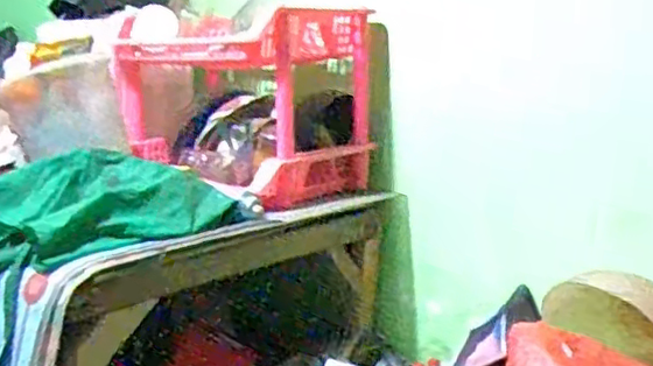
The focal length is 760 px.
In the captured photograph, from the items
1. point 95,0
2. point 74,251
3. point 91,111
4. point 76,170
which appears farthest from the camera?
point 95,0

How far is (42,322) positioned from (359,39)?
2.523 feet

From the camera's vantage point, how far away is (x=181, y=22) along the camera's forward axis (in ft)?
4.89

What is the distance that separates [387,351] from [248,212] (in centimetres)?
43.1

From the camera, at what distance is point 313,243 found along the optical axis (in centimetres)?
135.8

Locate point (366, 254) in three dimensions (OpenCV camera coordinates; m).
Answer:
(0.076, 0.136, 1.447)

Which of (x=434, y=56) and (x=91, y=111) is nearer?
(x=91, y=111)

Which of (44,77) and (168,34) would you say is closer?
(44,77)

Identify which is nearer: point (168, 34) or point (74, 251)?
point (74, 251)

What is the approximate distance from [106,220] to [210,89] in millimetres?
652

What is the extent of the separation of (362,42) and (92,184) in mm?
566

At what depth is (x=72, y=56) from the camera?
1.34 m

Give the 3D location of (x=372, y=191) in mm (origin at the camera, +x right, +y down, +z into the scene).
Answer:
(87, 16, 1440)

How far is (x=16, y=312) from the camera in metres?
1.05

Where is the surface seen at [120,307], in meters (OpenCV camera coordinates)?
(-0.295, 0.178, 1.085)

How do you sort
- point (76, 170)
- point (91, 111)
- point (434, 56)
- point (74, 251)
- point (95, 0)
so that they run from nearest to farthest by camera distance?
point (74, 251)
point (76, 170)
point (91, 111)
point (95, 0)
point (434, 56)

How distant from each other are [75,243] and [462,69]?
109.9cm

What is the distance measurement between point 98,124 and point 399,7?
0.90 meters

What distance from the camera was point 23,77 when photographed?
1.24 meters

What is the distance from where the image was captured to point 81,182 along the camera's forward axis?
3.934 ft

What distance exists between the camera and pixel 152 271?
3.661 ft

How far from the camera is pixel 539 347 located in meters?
1.02

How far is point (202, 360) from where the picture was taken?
124.4 cm
